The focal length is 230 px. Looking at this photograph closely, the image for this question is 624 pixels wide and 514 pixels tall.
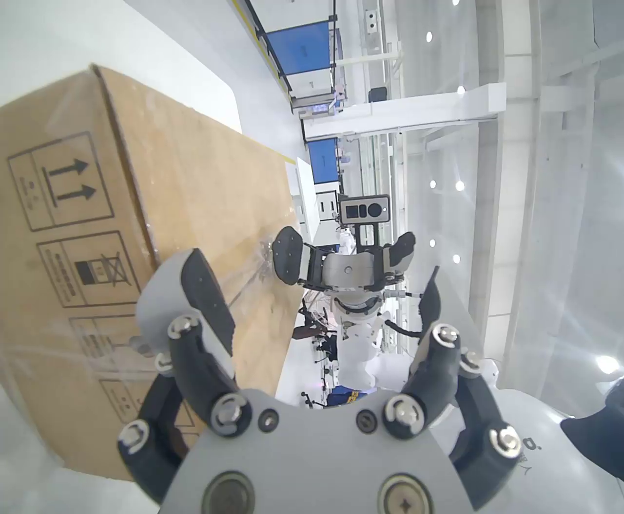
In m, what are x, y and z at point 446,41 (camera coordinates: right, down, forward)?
(2.374, -4.016, 4.006)

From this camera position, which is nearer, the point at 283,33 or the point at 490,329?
the point at 283,33

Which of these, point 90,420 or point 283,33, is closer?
point 90,420

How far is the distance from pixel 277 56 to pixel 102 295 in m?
4.777

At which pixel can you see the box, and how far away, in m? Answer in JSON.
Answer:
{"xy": [97, 193], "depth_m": 0.085}

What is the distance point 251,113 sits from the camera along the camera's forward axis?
262.5 cm

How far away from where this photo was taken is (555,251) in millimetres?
3665

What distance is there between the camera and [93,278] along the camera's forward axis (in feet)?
0.315

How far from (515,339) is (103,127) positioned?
6.464 metres

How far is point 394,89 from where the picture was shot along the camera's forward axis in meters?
5.024

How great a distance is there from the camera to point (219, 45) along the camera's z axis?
6.269 ft

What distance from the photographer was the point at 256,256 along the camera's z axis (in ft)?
0.699

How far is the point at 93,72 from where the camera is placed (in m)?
0.074

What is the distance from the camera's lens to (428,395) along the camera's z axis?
0.061 meters

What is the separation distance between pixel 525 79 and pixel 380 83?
2.795m

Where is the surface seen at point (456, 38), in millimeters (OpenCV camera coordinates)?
(2448, -3905, 3823)

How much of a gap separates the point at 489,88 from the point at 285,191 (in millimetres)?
4781

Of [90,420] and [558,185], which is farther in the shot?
[558,185]
